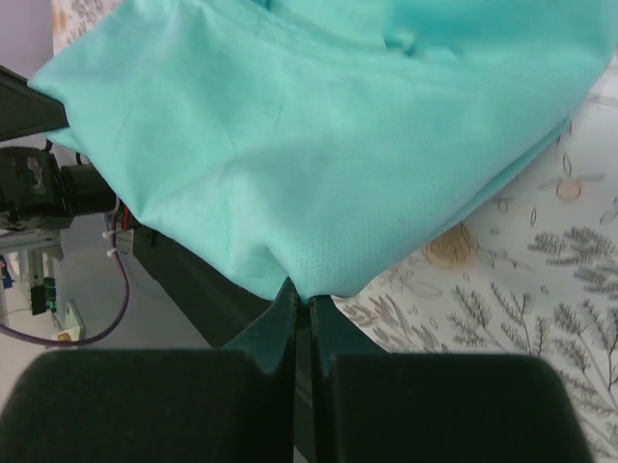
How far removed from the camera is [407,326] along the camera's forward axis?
238 mm

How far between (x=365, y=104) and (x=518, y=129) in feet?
0.241

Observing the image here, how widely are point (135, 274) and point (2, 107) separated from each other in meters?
0.330

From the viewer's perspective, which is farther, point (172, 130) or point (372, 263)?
point (172, 130)

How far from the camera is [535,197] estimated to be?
0.582 feet

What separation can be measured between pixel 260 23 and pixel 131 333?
49.3cm

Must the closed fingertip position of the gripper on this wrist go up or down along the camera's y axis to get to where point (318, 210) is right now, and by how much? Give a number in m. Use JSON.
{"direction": "up", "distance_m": 0.029}

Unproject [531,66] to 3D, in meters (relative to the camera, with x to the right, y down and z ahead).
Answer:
(0.096, -0.073, 0.162)

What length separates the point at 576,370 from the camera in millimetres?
178

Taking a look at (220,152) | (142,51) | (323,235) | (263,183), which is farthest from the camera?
(142,51)

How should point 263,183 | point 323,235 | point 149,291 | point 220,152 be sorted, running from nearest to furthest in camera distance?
point 323,235 → point 263,183 → point 220,152 → point 149,291

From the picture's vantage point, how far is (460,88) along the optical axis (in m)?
0.178

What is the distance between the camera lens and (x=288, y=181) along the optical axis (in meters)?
0.160

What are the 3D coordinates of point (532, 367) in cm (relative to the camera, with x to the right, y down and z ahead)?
(2.0, 1.2, 3.3)

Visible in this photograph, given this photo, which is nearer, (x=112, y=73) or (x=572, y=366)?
(x=572, y=366)

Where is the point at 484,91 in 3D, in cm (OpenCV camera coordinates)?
(7.9, -6.5, 17.0)

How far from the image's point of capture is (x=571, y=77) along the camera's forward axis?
0.508 ft

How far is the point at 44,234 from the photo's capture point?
740 millimetres

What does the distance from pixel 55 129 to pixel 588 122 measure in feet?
0.917

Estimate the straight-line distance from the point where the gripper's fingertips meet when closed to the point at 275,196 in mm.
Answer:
38

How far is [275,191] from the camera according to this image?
156 millimetres

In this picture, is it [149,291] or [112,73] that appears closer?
[112,73]

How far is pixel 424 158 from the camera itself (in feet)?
0.533

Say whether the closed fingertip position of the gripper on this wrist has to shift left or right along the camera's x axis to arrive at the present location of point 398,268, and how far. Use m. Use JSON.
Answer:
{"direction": "right", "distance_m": 0.056}

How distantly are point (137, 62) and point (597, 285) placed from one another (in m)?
0.273

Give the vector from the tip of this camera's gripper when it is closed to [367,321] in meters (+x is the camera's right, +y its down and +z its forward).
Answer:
(0.041, 0.039, 0.109)

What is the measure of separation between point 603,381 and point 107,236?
575 mm
